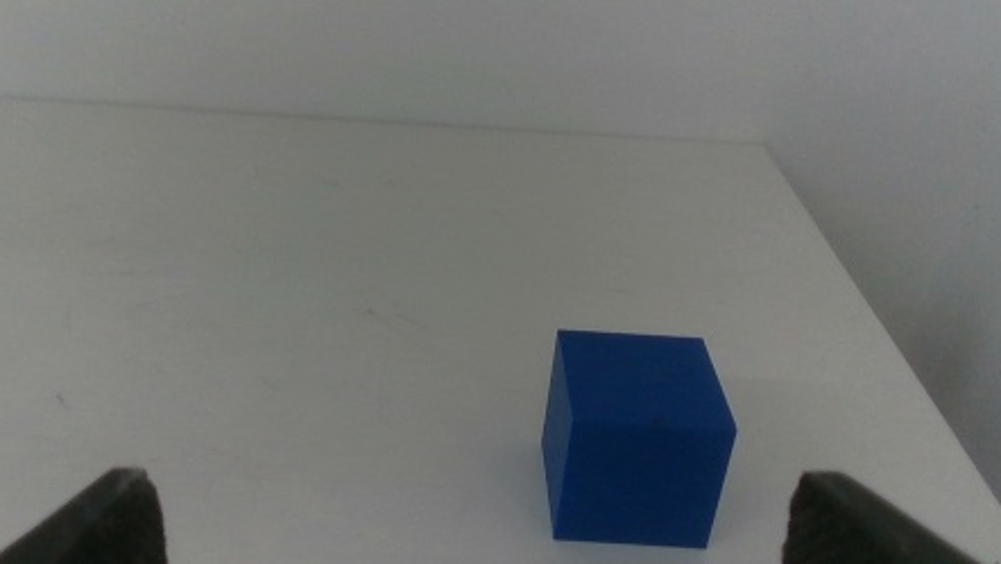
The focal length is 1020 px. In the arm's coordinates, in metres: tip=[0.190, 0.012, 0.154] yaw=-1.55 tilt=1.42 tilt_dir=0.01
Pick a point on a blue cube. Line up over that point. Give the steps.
Blue cube: pixel (635, 433)
Where the gripper would land: below the image
Gap right in the image ≈ 0.065 m
Gap up in the image ≈ 0.163 m
Image right, in the arm's axes = (cos(yaw), sin(yaw)) = (cos(-1.55), sin(-1.55)) = (0.021, -1.000)
Image up, in the arm's axes = (-sin(yaw), cos(yaw)) = (1.000, 0.021)
Move = gap right · image right + gap up · image up = 0.065 · (0.021, -1.000) + 0.163 · (1.000, 0.021) = (0.164, -0.062) m
Target = tip + move = (0.190, 0.012) + (0.164, -0.062) = (0.354, -0.050) m
Length of the move = √(0.164² + (-0.062)²) = 0.175 m
Lined up already (within 0.02 m)? 0.175 ≥ 0.02, so no
